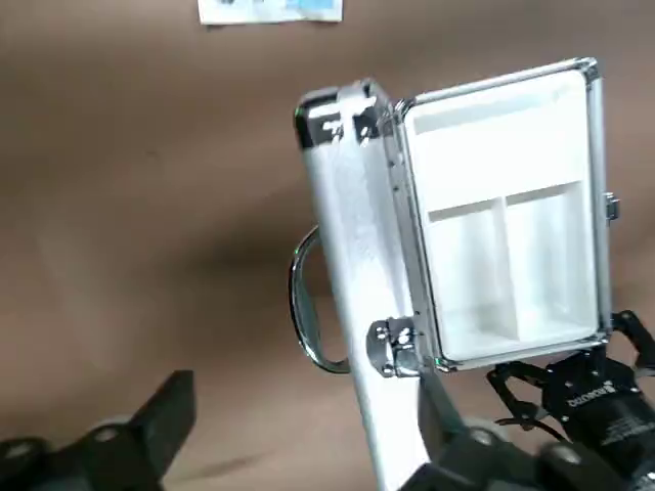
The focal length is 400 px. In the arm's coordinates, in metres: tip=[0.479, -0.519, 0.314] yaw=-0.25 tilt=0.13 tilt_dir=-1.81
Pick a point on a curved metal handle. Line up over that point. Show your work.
Curved metal handle: pixel (301, 306)
Going straight down, the gripper lands at: (326, 225)
Offset right in the picture: about -0.013 m
Offset up in the picture: about -0.016 m
Picture right, in the arm's axes = (cos(yaw), sin(yaw)) = (cos(-0.25), sin(-0.25)) = (0.969, -0.247)
Picture up, in the arm's axes = (-sin(yaw), cos(yaw)) = (0.247, 0.969)
Move = offset right * picture right + offset up * picture up = -0.013 * (0.969, -0.247) + (-0.016) * (0.247, 0.969) = (-0.017, -0.012) m
New position = tip + move = (0.479, -0.519) + (-0.017, -0.012) = (0.462, -0.531) m
Distance to move = sqrt((-0.017)^2 + (-0.012)^2) = 0.021 m
Lined up already (within 0.02 m)? 0.021 >= 0.02, so no
